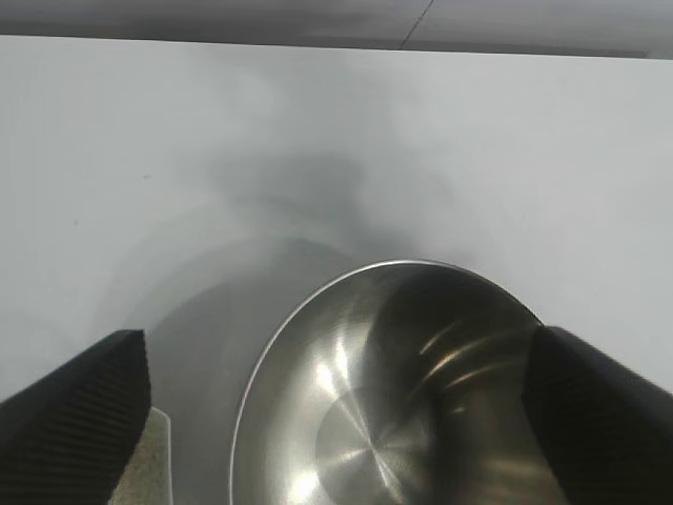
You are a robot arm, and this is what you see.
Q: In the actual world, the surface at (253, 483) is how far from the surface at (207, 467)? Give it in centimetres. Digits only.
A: 3
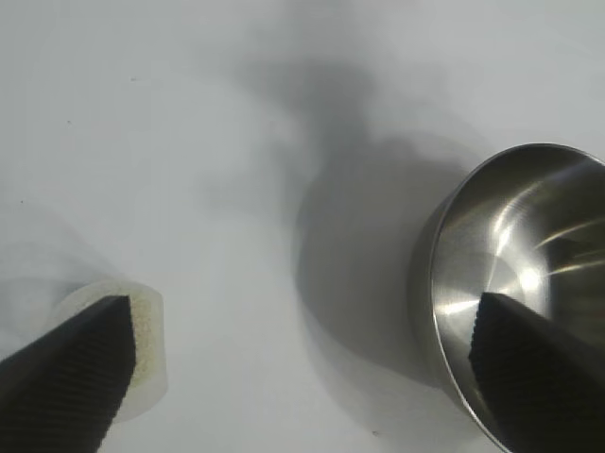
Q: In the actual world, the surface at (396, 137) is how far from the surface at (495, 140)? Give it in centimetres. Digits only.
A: 10
